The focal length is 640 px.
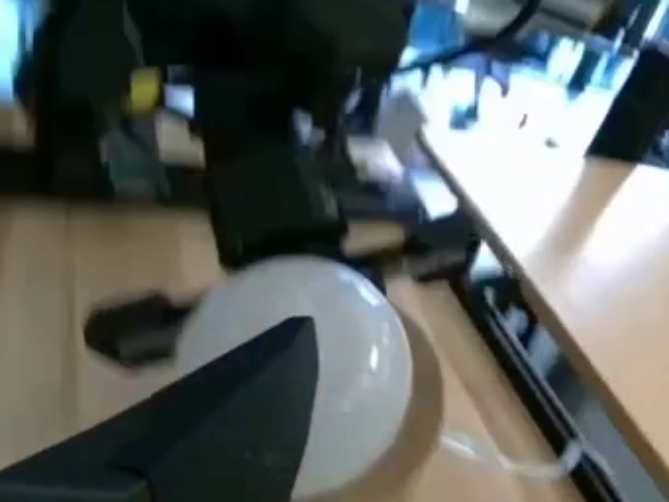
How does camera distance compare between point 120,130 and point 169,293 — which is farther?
point 120,130

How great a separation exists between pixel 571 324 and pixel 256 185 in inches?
22.97

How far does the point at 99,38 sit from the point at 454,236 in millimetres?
356

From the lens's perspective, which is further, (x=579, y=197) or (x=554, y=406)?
(x=579, y=197)

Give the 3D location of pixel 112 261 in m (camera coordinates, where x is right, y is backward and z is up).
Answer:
(-0.186, -0.587, -0.009)

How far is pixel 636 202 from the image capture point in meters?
1.131

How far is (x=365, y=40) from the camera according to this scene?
284 millimetres

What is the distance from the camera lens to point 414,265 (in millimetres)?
313

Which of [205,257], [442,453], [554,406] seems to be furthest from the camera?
[205,257]

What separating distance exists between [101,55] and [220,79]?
24.9cm

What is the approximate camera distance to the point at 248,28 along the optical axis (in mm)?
306

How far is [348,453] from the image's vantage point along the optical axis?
0.168 m

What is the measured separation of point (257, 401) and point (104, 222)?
1.883 feet

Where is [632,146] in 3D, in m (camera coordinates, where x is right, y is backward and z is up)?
(0.669, -1.338, 0.236)

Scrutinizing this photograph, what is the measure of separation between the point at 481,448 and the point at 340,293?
0.397 m

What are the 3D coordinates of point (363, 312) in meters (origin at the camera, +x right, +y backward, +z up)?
(0.009, -0.178, -0.017)

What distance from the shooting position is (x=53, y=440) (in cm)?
44.1

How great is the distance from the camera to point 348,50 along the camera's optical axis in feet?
0.917

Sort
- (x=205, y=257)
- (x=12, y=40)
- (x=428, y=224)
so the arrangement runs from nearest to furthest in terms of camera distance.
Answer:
(x=428, y=224)
(x=205, y=257)
(x=12, y=40)

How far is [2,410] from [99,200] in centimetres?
24.0

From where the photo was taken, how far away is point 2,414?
447 mm

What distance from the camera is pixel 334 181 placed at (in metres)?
0.266

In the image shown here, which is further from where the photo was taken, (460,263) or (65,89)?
(65,89)
